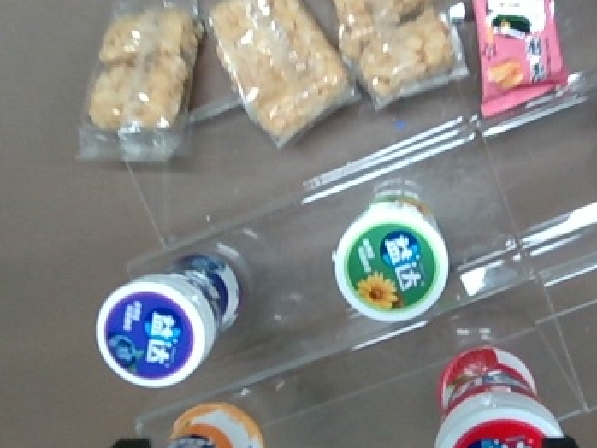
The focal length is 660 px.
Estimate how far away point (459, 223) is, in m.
0.48
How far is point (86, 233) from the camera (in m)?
0.50
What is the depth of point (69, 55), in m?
0.48
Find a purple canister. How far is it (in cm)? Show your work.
Position in the image: (159, 324)
Edges: (149, 276), (195, 368)
Apparent size = sqrt((195 - 149)^2 + (368 - 276)^2) = 103 px
Physical size ≈ 5.1 cm
Depth = focal length * physical size / apparent size = 660 * 5.1 / 103 = 32.7 cm
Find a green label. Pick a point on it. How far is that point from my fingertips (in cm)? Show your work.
Where the fingertips would meet: pixel (352, 444), depth ≈ 15.5 cm
Green label: pixel (392, 264), depth ≈ 31.8 cm
Ahead = object depth - fingertip depth = 31.8 - 15.5 = 16.3 cm
Right of the fingertips ≈ 0.9 cm
Down from the fingertips ≈ -3.1 cm
Total distance = sqrt(ahead^2 + right^2 + down^2) = sqrt(16.3^2 + 0.9^2 + (-3.1)^2) = 16.6 cm
